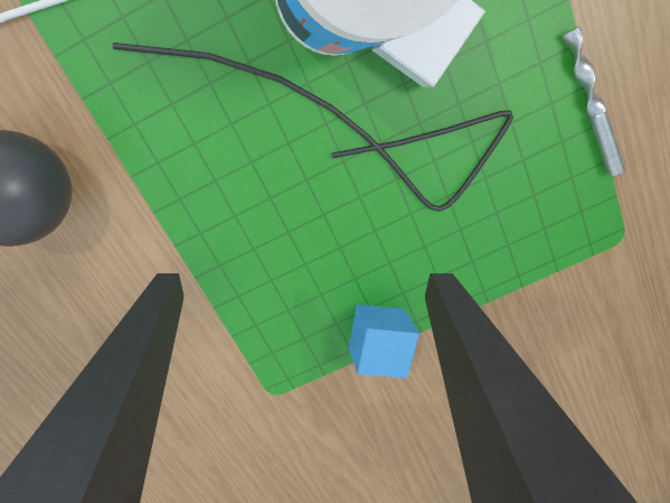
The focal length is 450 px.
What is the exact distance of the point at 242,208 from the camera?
0.908 ft

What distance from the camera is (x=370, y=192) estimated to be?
11.24 inches

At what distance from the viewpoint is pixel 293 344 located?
0.316 meters

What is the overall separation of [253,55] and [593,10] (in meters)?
0.192

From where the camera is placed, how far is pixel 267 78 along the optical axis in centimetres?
25.3

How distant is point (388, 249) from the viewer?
30.1 centimetres

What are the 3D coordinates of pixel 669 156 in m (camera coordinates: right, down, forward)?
(0.207, -0.060, 0.308)

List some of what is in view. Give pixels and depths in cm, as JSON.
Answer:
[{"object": "cube", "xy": [383, 342], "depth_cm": 28.6}, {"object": "ball", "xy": [3, 187], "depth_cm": 19.9}, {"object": "block", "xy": [432, 44], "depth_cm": 24.1}]

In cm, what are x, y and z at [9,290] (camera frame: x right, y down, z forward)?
(-21.1, 2.6, 27.4)

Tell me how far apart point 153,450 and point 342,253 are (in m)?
0.210

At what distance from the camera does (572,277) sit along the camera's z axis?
330mm

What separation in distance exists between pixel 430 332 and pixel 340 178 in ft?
0.424

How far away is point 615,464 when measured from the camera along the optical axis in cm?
40.0

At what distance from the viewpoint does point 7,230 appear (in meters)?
0.208

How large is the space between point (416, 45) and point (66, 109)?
0.196 m
